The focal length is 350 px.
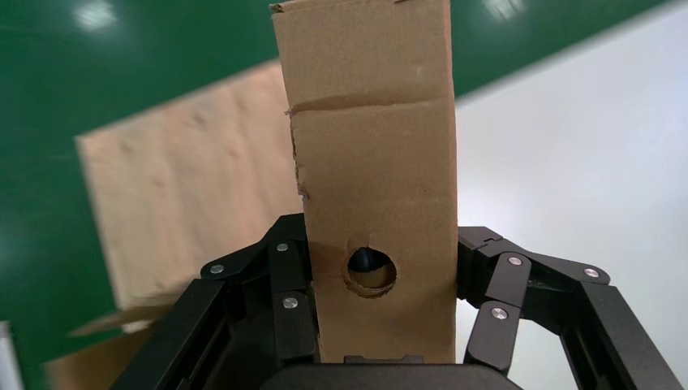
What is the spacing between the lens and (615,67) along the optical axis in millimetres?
508

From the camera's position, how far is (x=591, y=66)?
1.673 feet

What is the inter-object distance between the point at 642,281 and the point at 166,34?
79.5 centimetres

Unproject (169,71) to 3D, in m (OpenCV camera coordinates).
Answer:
(-0.270, -0.196, 0.539)

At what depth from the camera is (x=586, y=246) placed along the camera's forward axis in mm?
505

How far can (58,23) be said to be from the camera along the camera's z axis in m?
0.544

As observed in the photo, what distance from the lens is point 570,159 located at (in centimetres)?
50.9

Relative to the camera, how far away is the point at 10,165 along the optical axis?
542 millimetres

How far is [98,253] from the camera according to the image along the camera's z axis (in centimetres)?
53.6

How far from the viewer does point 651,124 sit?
19.86 inches

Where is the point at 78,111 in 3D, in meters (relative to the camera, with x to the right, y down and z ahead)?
(-0.413, -0.135, 0.541)

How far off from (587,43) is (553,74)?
6.7 centimetres

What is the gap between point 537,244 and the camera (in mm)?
509

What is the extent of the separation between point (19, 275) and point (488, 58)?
0.783 metres

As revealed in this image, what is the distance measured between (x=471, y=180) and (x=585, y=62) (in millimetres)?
240

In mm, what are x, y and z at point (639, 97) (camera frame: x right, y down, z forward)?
(427, -148, 506)

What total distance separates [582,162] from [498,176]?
0.123 meters

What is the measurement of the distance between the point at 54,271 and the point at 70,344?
0.113 m
